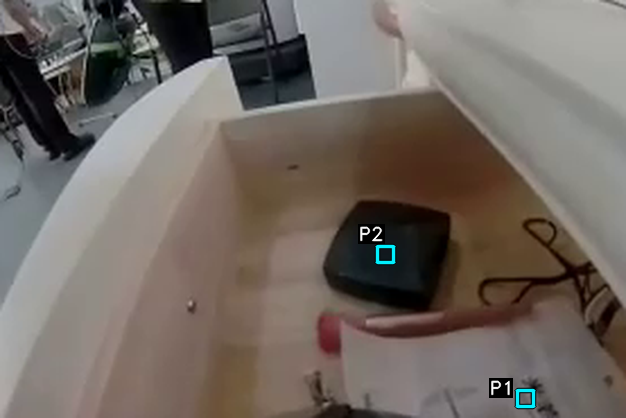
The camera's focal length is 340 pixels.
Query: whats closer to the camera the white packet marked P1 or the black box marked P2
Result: the white packet
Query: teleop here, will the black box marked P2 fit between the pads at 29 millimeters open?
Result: nope
